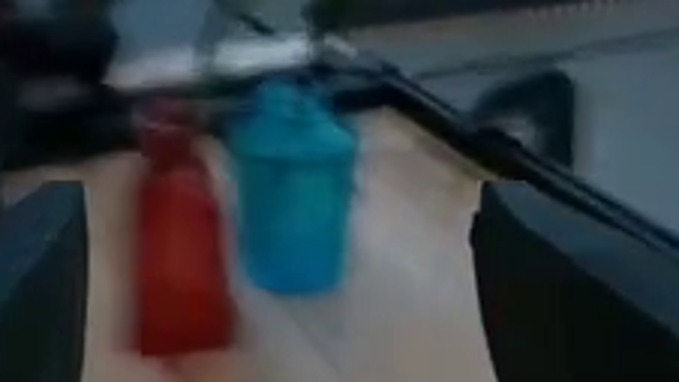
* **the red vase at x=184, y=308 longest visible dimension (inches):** 4.4
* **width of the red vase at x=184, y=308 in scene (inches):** 1.5
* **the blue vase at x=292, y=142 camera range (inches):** 18.6
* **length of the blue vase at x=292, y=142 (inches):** 4.1
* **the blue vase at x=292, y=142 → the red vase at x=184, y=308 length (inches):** 3.7
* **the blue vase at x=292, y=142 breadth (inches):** 2.2
